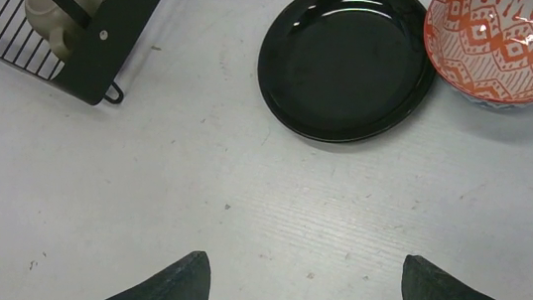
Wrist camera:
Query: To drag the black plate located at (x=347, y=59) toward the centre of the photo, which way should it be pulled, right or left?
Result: left
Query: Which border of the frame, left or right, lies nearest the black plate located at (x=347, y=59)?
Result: right
